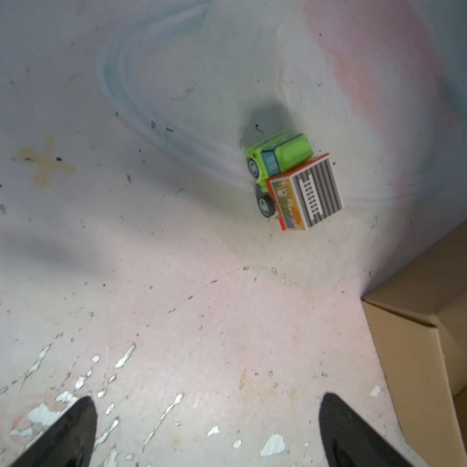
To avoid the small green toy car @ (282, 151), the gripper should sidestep left.
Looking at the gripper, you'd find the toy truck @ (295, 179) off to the right in this shot.
